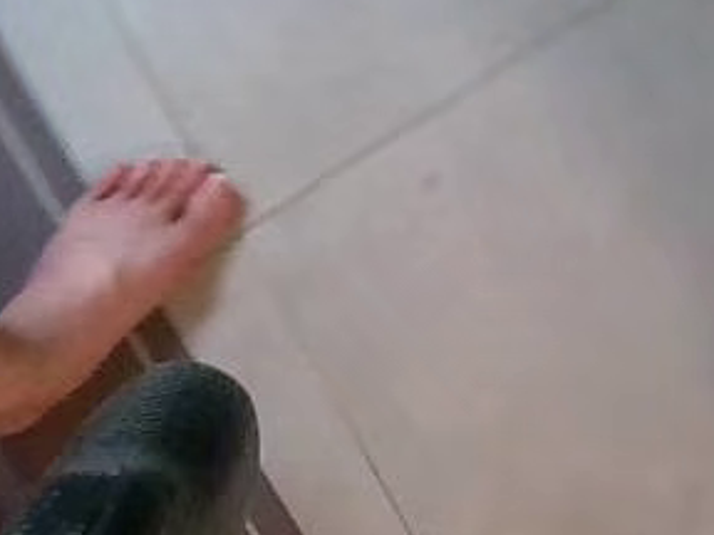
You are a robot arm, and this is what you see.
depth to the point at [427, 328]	644mm
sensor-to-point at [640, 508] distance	615mm
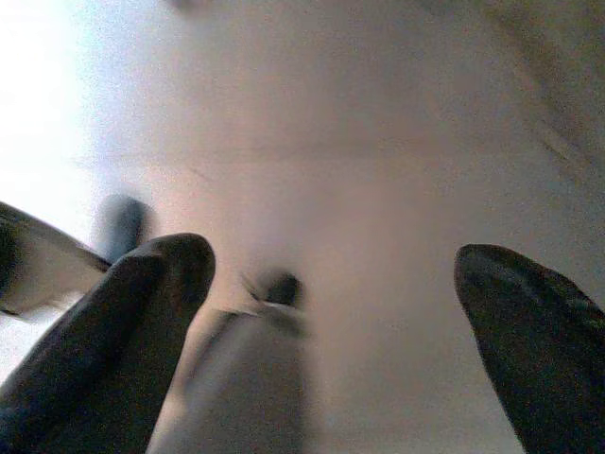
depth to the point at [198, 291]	92mm
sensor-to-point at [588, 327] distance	62mm
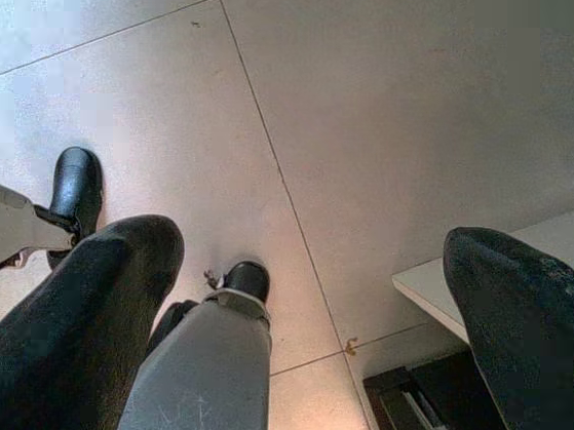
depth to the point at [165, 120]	623mm
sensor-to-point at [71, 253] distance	70mm
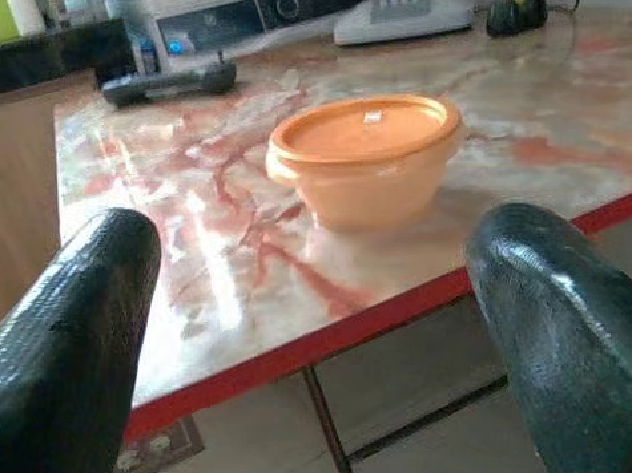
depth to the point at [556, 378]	77mm
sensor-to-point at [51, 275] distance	75mm
